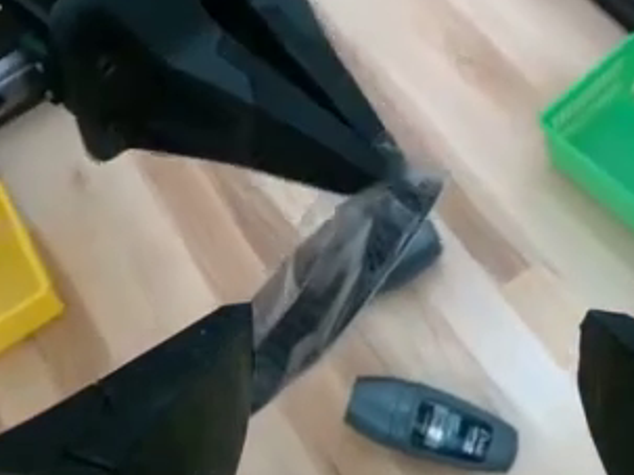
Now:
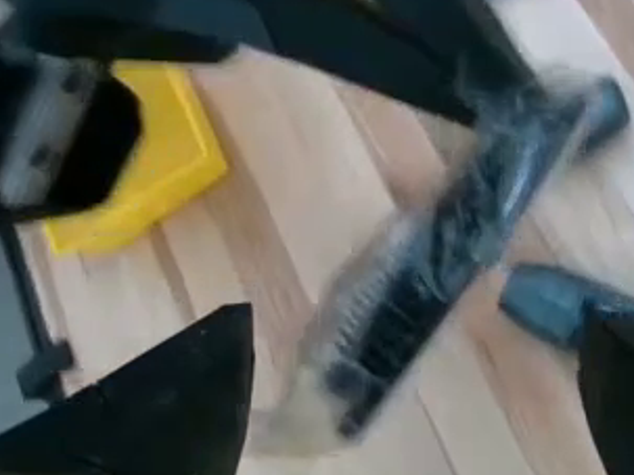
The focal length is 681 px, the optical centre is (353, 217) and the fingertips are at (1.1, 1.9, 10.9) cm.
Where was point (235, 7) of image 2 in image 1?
[231, 70]
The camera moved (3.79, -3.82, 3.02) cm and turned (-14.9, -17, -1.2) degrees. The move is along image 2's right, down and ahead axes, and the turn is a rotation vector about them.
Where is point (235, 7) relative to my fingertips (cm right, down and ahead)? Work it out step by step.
In image 1: (231, 70)
Lens distortion: small
With the camera's turn undone = (231, 70) rotated by (14.9, 17, 1.2) degrees = (439, -131)
Shift in x = 439 - 235 = 204 px
Pixels from centre = 439 - 353 = 86 px
Depth = (focal length × move right - pixels from centre × move ahead) / shift = (681 × 3.79 - 86 × 3.02) / 204 = (2580.99 - 259.72) / 204 = 2321.27 / 204 = 11.4 cm
Right of the camera = (x - centre x) × depth / focal length = (235 - 353) × 11.4 / 681 = -2.0 cm
Down from the camera = (y - centre y) × depth / focal length = (7 - 217) × 11.4 / 681 = -3.5 cm
From the fingertips = (right, down, depth) - fingertips = (-2.0, -3.5, 11.4) - (1.1, 1.9, 10.9) = (-3.1, -5.4, 0.5) cm
If I closed now, would that point be between the fingertips? no
